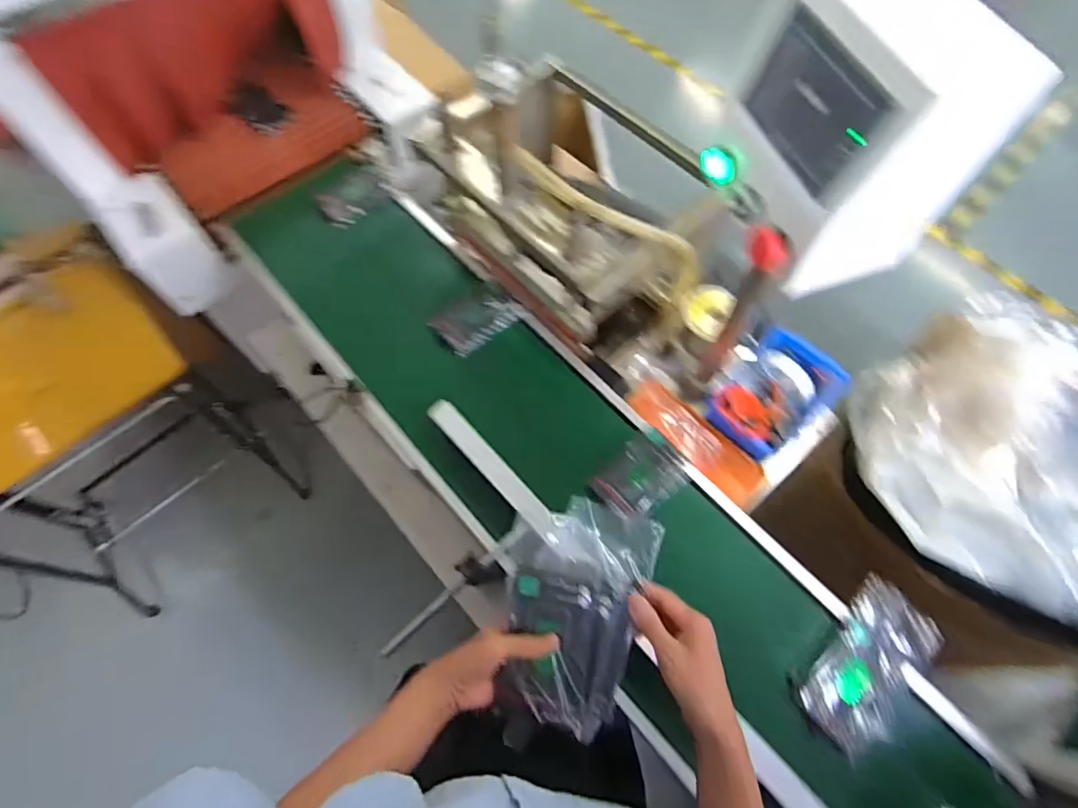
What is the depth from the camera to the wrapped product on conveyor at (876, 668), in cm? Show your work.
Opposite edges: (910, 603), (826, 737)
True size parallel to the image plane ≈ 19.8 cm
Size in pixels = √((910 - 826)² + (737 - 603)²) = 158 px
Focal length ≈ 540 px
Depth = focal length × true size / size in pixels = 540 × 19.8 / 158 = 67.7 cm
